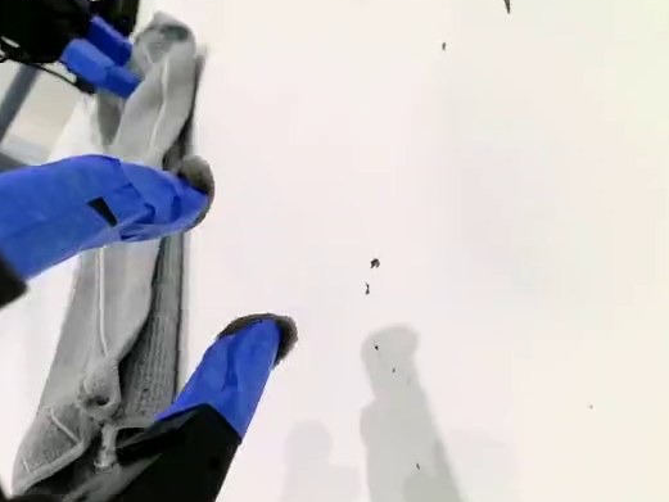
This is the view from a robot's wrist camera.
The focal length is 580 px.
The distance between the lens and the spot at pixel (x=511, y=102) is 16.3 cm.
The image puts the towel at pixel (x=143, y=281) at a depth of 26.1 cm.
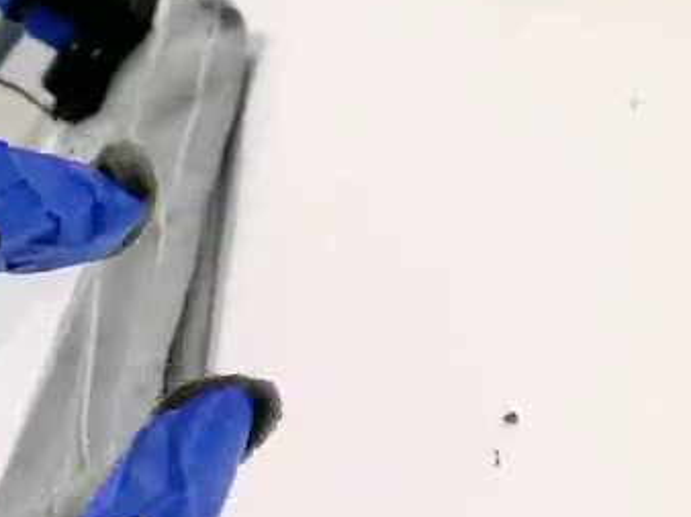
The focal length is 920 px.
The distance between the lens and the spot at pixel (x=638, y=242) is 18.3 cm.
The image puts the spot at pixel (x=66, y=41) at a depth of 55.5 cm.
